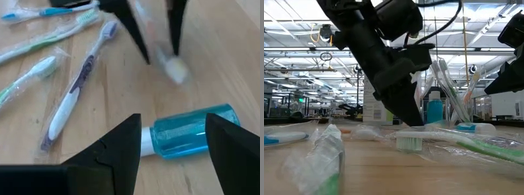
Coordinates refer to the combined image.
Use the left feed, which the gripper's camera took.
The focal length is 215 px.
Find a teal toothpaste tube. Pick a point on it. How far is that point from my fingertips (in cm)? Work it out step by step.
Where the fingertips would meet: pixel (173, 121), depth ≈ 10.9 cm
Teal toothpaste tube: pixel (188, 138), depth ≈ 16.7 cm
Ahead = object depth − fingertip depth = 16.7 − 10.9 = 5.8 cm
Right of the fingertips ≈ 1.7 cm
Down from the fingertips ≈ 2.3 cm
Distance = √(ahead² + right² + down²) = √(5.8² + 1.7² + 2.3²) = 6.5 cm
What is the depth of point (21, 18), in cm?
35.8
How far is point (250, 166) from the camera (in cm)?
6.6
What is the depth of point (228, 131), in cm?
8.3
